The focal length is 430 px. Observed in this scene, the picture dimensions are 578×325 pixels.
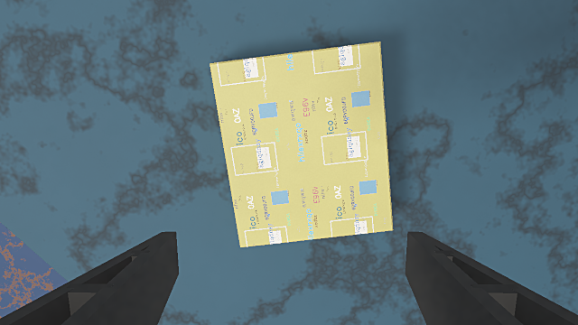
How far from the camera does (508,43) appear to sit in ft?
0.82

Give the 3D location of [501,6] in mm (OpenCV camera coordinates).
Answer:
(123, -90, 246)

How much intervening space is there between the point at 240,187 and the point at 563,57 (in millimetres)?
205

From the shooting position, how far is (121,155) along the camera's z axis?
0.27 meters

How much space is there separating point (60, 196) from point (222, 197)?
0.10 m

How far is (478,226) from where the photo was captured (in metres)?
0.28

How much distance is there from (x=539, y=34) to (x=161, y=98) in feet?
0.75

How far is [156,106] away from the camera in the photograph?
26.1 cm

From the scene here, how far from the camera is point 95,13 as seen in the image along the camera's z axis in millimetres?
248

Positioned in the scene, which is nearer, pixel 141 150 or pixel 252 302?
pixel 141 150

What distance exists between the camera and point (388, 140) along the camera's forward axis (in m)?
0.27

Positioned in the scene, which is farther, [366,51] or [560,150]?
[560,150]

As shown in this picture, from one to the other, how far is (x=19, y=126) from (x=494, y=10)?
0.965 ft

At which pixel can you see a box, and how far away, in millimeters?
[305, 143], 239 millimeters

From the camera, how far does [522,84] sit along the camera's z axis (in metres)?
0.26

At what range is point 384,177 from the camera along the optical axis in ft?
0.80

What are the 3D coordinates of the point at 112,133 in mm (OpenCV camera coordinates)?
(-110, -18, 266)

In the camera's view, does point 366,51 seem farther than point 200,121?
No
